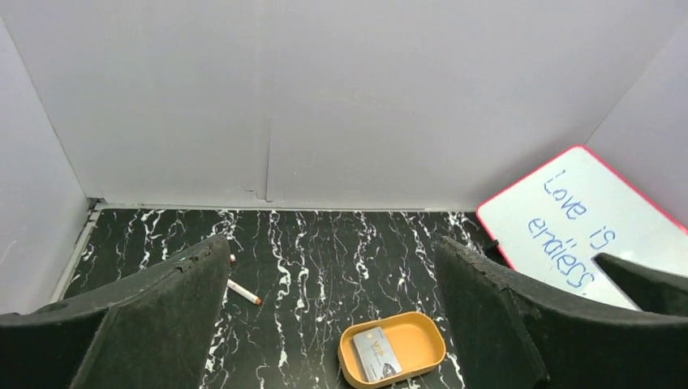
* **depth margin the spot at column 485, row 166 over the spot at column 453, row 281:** 774 mm
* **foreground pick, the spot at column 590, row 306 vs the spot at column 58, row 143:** The spot at column 590, row 306
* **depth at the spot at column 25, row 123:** 580 mm
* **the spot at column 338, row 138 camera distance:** 773 mm
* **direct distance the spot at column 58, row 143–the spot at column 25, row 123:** 101 mm
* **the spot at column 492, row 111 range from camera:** 783 mm
